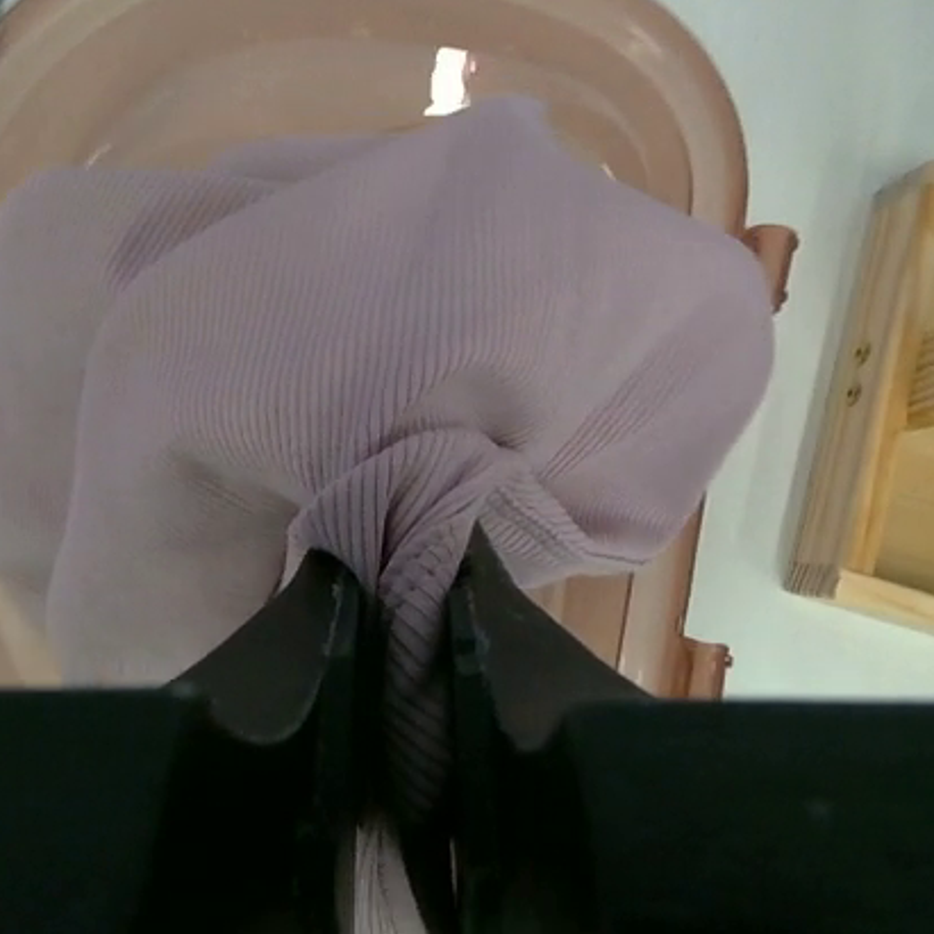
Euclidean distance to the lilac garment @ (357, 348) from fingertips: 4 centimeters
